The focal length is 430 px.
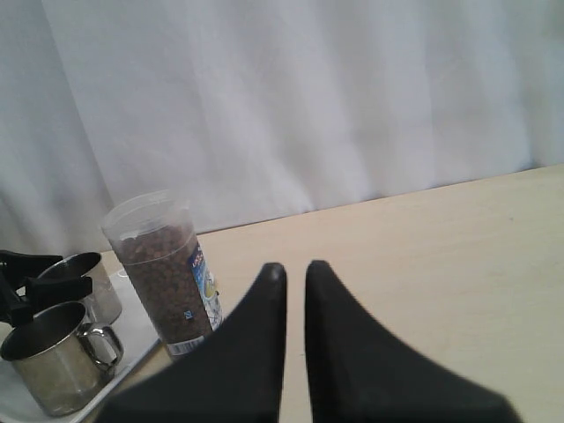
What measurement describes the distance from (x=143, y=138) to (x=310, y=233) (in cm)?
31.1

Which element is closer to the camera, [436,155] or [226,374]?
[226,374]

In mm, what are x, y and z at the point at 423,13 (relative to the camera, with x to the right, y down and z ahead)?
(193, -245, 594)

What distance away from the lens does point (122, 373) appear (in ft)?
1.51

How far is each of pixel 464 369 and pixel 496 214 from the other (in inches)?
10.58

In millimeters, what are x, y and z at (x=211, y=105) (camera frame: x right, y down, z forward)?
(-107, -137, 672)

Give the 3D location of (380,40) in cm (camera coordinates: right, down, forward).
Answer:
(13.9, -21.6, 61.2)

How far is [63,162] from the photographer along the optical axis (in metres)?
0.73

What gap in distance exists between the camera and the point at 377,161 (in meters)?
0.69

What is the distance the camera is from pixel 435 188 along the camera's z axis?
682 mm

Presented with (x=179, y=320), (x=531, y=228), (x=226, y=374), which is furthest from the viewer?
(x=531, y=228)

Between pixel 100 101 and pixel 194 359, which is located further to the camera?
pixel 100 101

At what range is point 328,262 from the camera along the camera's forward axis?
0.57 meters

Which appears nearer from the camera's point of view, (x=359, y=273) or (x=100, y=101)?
(x=359, y=273)

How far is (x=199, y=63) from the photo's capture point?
648 millimetres

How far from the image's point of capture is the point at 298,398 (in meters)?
0.38

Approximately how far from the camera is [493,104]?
0.64 metres

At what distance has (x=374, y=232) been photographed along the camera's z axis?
607 mm

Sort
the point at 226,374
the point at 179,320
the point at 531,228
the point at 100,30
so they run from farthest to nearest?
1. the point at 100,30
2. the point at 531,228
3. the point at 179,320
4. the point at 226,374

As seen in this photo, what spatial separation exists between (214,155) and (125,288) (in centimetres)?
24.3

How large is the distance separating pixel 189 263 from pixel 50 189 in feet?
1.50

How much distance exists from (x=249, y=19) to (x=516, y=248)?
1.487 ft

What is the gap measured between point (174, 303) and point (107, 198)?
398mm
